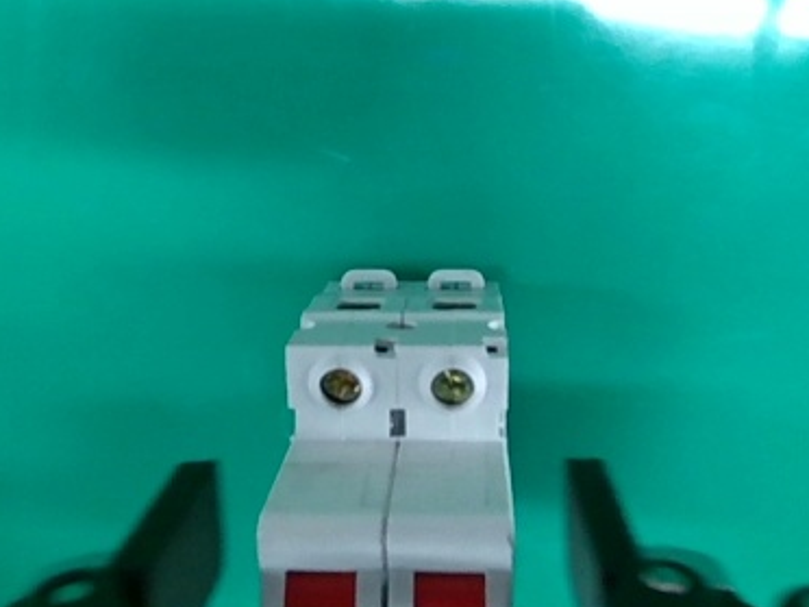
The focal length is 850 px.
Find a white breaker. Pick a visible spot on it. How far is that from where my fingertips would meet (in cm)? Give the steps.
Where the fingertips would meet: pixel (391, 495), depth ≈ 16.4 cm
White breaker: pixel (390, 490), depth ≈ 12.5 cm
Forward = object depth − fingertip depth = 12.5 − 16.4 = -3.9 cm
Right of the fingertips ≈ 0.2 cm
Down from the fingertips ≈ -1.5 cm
Straight-line distance = √(forward² + right² + down²) = √((-3.9)² + 0.2² + (-1.5)²) = 4.2 cm
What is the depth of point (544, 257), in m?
0.174
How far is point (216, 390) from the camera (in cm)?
18.2
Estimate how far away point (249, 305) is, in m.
0.178
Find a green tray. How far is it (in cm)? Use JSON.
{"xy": [168, 9], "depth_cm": 16.7}
